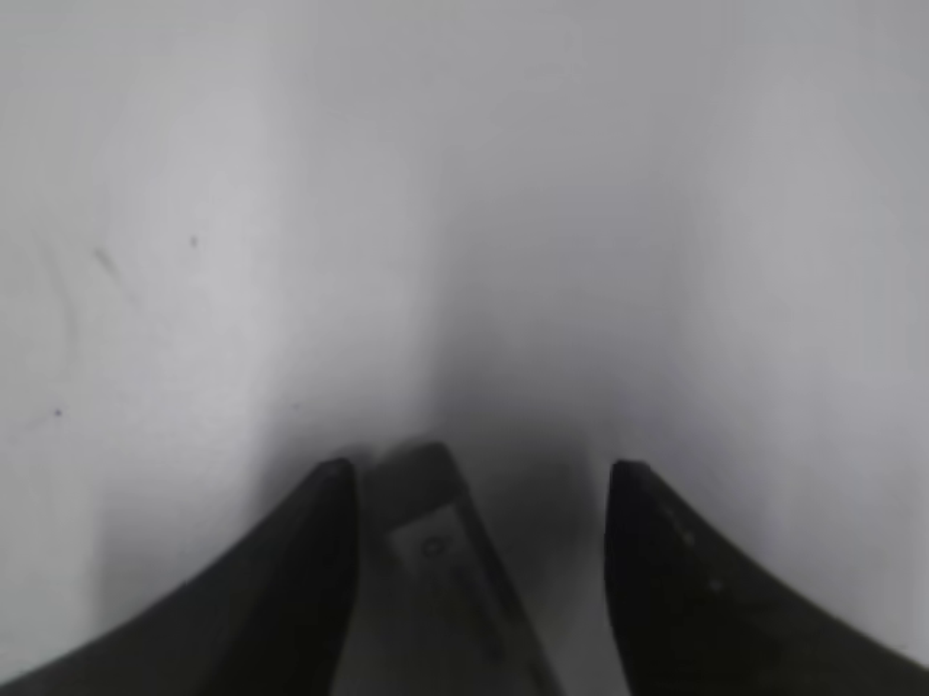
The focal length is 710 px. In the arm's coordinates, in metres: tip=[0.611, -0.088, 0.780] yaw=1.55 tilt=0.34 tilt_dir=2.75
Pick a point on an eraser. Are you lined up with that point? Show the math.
Eraser: pixel (437, 541)
Going straight down, the gripper lands at: (480, 533)
Offset right in the picture ≈ -0.007 m
Offset up in the picture ≈ -0.001 m
Picture right, in the arm's axes = (cos(yaw), sin(yaw)) = (cos(1.55), sin(1.55)) = (0.021, 1.000)
Picture up, in the arm's axes = (-sin(yaw), cos(yaw)) = (-1.000, 0.021)
Move = offset right * picture right + offset up * picture up = -0.007 * (0.021, 1.000) + (-0.001) * (-1.000, 0.021) = (0.001, -0.007) m
New position = tip + move = (0.611, -0.088) + (0.001, -0.007) = (0.612, -0.095) m
Distance to move = sqrt(0.001^2 + (-0.007)^2) = 0.007 m
Lined up (within 0.02 m)? 0.007 < 0.02, so yes
